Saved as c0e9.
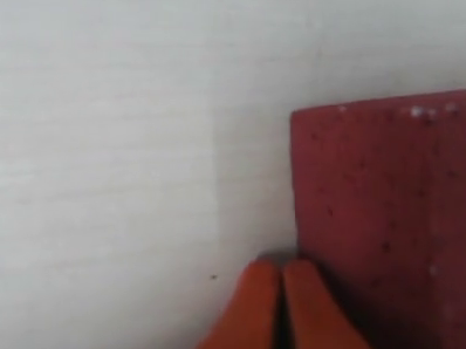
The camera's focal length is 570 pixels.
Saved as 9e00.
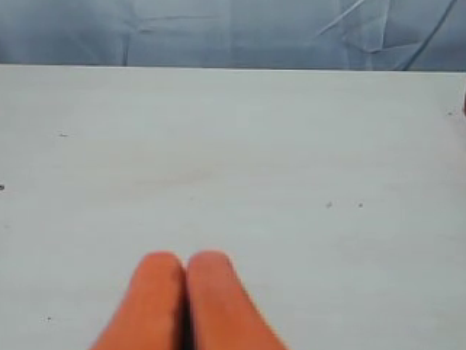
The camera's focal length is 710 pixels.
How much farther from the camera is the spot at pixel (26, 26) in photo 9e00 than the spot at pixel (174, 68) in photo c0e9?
61.2 cm.
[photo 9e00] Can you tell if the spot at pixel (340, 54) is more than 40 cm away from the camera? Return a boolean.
True
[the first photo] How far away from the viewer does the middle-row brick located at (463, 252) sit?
8.1 cm.
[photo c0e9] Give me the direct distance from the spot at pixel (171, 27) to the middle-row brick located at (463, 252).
6.9 cm.
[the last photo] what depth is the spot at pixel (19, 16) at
72.2 cm.
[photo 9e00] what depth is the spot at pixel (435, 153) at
56.0 cm.
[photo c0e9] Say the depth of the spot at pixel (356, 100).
13.0 cm.
